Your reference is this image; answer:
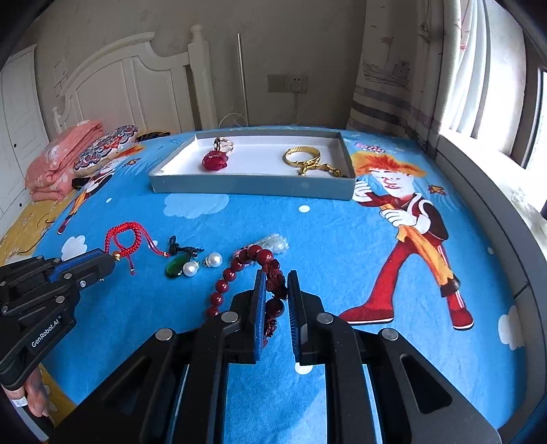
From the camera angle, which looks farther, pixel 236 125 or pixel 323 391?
pixel 236 125

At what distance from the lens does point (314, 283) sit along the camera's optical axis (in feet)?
0.57

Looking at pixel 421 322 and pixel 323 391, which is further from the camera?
pixel 421 322

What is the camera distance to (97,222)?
25.3cm

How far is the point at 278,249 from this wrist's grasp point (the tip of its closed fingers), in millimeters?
65

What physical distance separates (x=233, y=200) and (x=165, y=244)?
0.10 metres

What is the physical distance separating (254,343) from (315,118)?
0.98 metres

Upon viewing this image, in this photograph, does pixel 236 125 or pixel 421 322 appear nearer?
pixel 421 322

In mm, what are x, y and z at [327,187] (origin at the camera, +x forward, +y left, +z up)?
(243, -62, 45)

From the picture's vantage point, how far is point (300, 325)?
2.80 inches

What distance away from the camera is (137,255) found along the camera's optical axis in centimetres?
20.3

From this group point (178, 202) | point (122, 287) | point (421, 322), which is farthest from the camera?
point (178, 202)

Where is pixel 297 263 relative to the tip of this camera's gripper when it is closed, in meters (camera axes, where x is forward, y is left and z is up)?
(0.062, -0.020, 0.002)

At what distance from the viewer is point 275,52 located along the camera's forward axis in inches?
26.73

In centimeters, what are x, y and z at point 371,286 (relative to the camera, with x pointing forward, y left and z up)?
(16.8, -8.6, -5.4)

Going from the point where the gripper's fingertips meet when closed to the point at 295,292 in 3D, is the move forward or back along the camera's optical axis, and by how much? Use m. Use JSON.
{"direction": "back", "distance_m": 0.037}

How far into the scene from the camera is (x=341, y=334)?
2.47 inches

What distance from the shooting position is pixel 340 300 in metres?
0.16

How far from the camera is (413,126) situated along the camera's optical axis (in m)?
0.43

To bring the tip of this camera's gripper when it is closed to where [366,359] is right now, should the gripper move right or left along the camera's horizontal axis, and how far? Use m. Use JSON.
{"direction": "right", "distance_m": 0.032}

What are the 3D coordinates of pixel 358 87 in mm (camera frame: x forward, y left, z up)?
(557, -280, 464)

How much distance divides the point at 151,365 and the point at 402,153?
475 millimetres

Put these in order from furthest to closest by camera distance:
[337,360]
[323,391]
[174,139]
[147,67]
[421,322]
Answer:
[147,67]
[174,139]
[421,322]
[323,391]
[337,360]

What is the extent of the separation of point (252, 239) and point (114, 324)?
171mm

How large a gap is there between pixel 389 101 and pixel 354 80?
1.125ft

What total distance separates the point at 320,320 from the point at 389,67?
693 mm

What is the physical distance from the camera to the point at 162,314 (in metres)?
0.16
